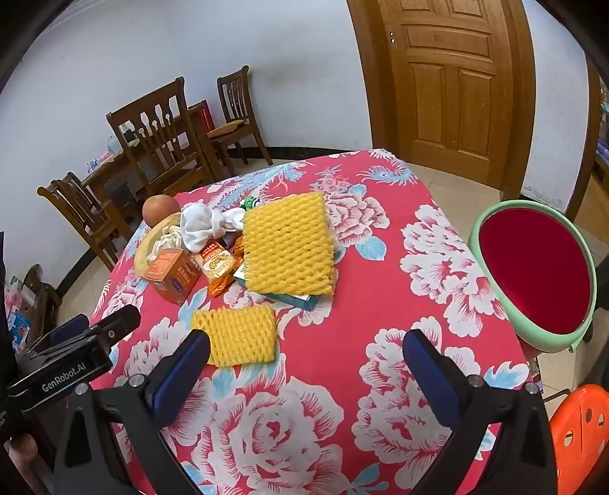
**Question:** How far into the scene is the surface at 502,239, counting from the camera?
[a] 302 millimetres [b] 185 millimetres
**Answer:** a

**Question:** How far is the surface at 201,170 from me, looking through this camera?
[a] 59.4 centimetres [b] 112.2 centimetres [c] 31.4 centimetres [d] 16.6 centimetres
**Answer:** b

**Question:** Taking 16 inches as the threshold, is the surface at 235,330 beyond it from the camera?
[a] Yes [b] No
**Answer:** b

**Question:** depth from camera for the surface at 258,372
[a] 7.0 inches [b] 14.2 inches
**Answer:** a

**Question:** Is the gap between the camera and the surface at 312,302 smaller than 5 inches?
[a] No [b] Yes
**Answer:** a

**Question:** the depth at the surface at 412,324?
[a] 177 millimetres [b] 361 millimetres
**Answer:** a

